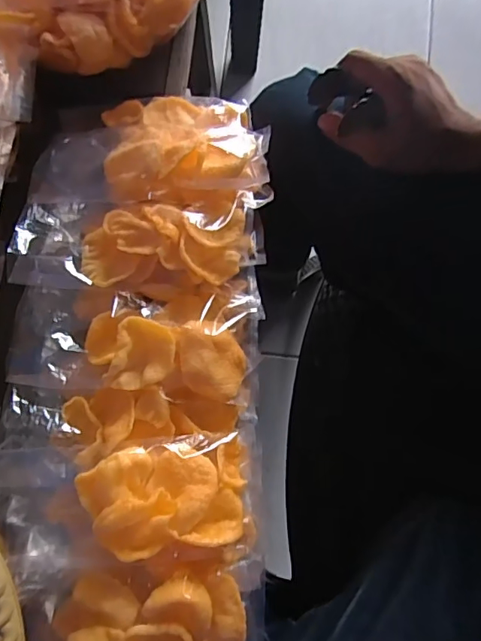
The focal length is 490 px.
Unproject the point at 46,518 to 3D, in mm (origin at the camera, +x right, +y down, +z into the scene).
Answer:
(-165, 166, 378)

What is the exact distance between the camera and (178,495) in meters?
0.344

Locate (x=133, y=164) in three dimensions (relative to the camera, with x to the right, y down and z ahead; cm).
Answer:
(-9.5, -12.5, 41.3)

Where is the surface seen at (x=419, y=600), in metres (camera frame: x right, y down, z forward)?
(0.138, 0.229, 0.398)

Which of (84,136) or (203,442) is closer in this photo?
(203,442)

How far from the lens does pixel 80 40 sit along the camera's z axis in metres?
0.455

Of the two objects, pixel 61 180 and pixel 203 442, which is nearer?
pixel 203 442

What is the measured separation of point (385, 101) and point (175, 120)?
18.5 cm

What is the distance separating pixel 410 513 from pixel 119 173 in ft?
1.296

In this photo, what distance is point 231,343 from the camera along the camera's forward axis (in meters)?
0.395

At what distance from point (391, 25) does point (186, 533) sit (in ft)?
3.707

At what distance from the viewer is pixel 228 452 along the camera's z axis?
1.248 feet

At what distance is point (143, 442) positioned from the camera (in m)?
0.361

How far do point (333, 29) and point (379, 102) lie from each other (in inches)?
31.32

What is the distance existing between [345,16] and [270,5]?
0.159 m

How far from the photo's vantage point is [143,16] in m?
0.462

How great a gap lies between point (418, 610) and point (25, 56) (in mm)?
585

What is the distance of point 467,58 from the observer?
1.149 meters

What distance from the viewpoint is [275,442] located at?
0.847 meters

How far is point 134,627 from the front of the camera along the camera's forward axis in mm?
319
